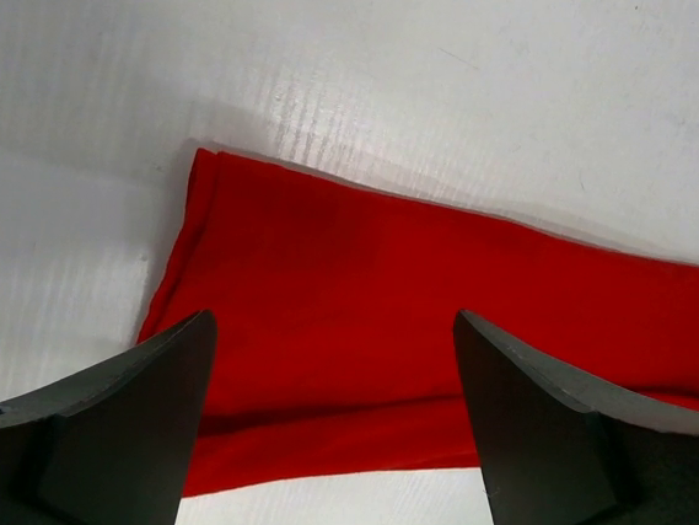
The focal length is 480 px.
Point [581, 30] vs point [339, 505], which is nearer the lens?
point [581, 30]
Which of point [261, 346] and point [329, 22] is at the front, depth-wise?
point [329, 22]
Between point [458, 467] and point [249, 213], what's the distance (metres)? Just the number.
0.204
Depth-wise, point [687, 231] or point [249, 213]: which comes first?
point [249, 213]
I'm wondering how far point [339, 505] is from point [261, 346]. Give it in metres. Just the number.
0.128
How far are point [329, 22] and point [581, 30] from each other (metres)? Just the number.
0.114
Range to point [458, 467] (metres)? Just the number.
0.286
